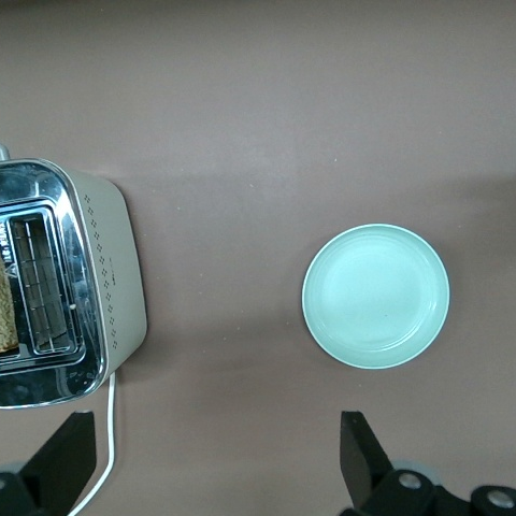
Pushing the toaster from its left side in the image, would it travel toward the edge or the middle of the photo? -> The middle.
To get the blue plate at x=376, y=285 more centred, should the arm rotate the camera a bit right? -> Yes.
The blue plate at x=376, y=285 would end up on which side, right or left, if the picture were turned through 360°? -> Right.
